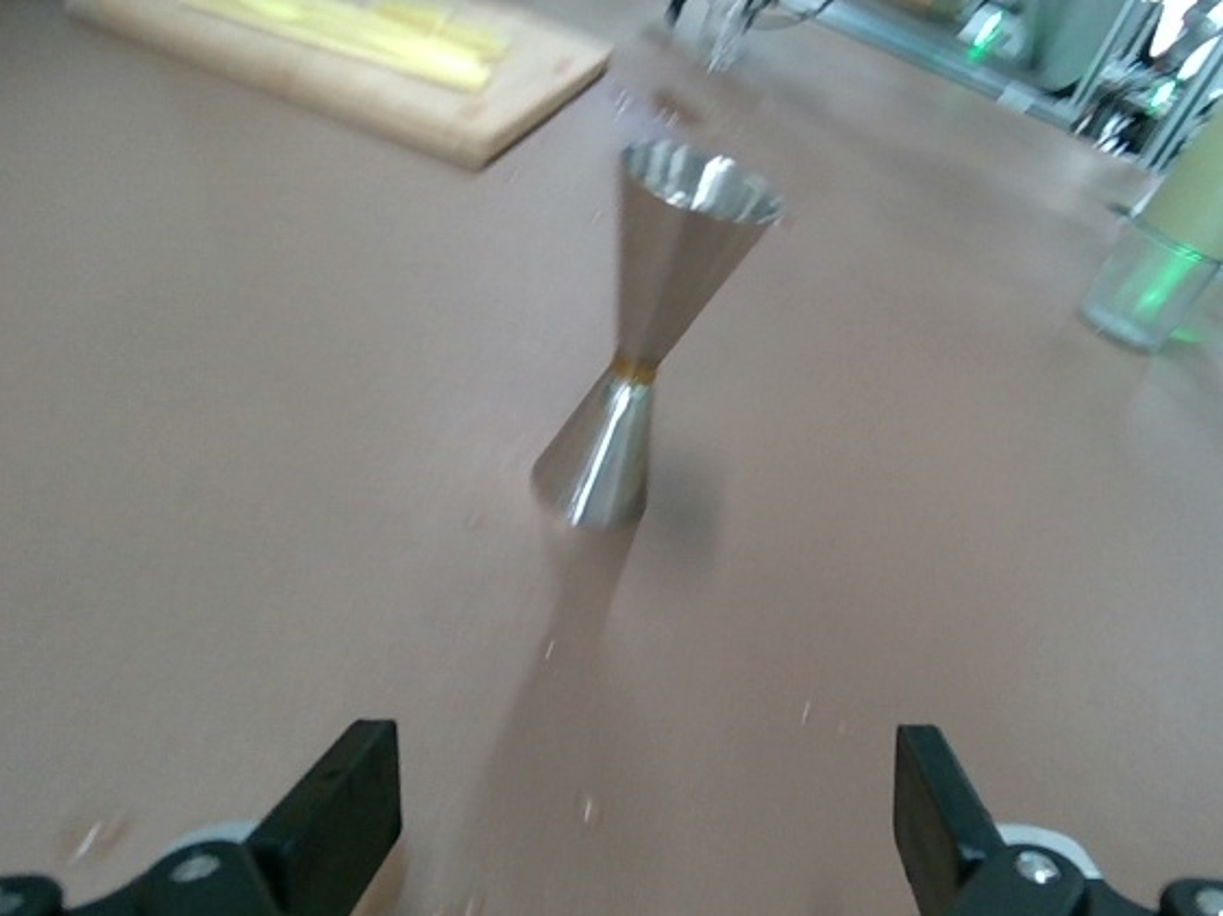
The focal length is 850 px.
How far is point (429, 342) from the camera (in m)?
0.33
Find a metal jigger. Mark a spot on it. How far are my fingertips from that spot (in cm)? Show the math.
Where the fingertips would meet: at (651, 739), depth: about 16.4 cm
Metal jigger: at (693, 216), depth: about 21.1 cm
Forward = object depth - fingertip depth = 21.1 - 16.4 = 4.7 cm
Right of the fingertips: about 0.8 cm
Down from the fingertips: about -11.3 cm
Total distance = sqrt(forward^2 + right^2 + down^2) = sqrt(4.7^2 + 0.8^2 + (-11.3)^2) = 12.3 cm
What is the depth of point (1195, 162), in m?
0.61
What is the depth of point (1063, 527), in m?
0.39
